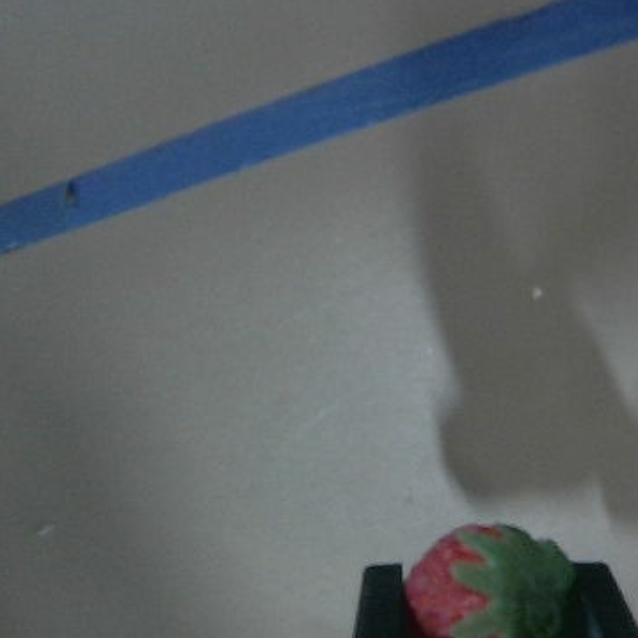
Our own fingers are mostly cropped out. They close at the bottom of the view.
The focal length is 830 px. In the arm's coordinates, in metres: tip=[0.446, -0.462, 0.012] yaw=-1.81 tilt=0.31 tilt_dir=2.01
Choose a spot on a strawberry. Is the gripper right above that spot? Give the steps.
Strawberry: at (489, 587)
Where the gripper would land: (486, 615)
Gap right in the image ≈ 0.004 m
Gap up in the image ≈ 0.021 m
Image right, in the arm's axes = (cos(yaw), sin(yaw)) = (cos(-1.81), sin(-1.81)) = (-0.237, -0.972)
Image up, in the arm's axes = (-sin(yaw), cos(yaw)) = (0.972, -0.237)
Move = gap right × image right + gap up × image up = 0.004 × (-0.237, -0.972) + 0.021 × (0.972, -0.237) = (0.019, -0.009) m
Goal = tip + move = (0.446, -0.462) + (0.019, -0.009) = (0.465, -0.471) m
Length of the move = √(0.019² + (-0.009)²) = 0.021 m
Lined up (within 0.02 m)? 0.021 ≥ 0.02, so no
